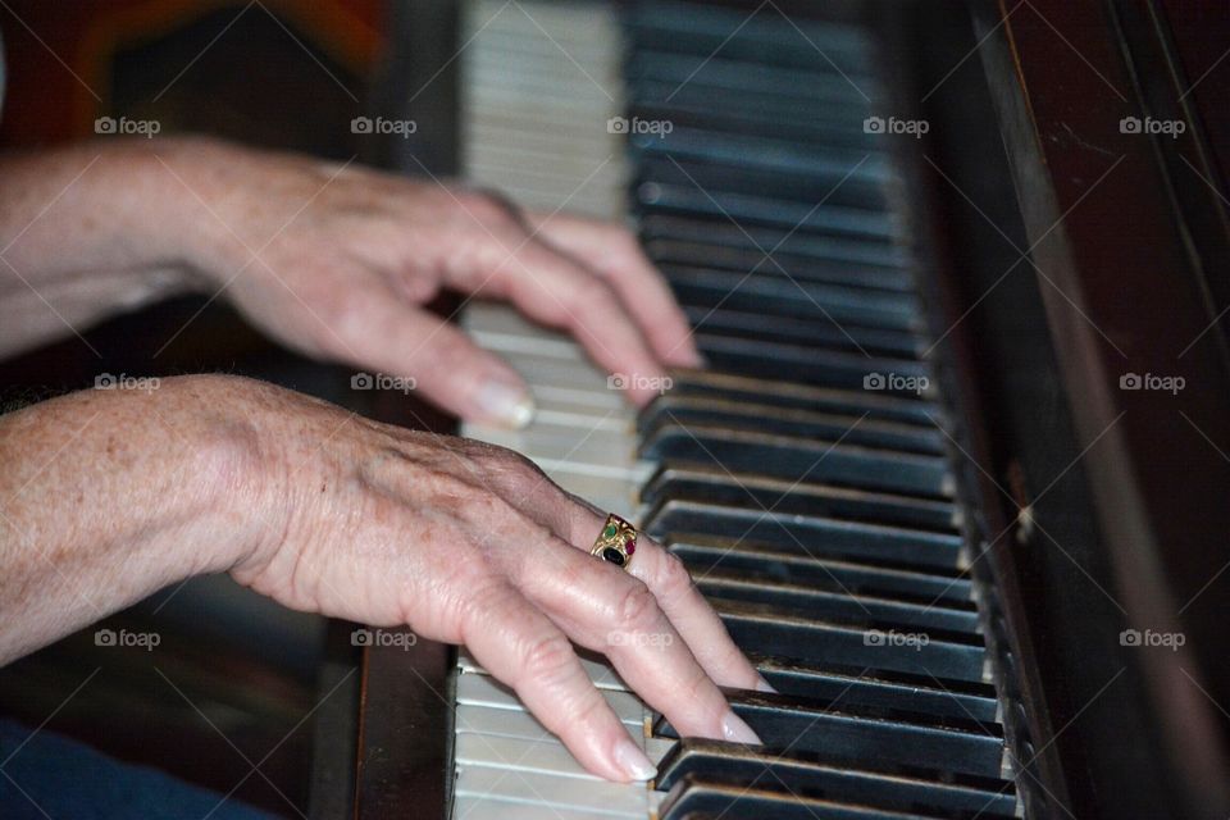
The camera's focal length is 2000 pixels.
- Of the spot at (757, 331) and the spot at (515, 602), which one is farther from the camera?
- The spot at (757, 331).
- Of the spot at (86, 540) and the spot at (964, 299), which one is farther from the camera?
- The spot at (964, 299).
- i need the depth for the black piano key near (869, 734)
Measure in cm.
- 51.6 cm.
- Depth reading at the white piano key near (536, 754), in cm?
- 51.8 cm.
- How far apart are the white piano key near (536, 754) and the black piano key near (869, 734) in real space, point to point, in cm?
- 8.6 cm.
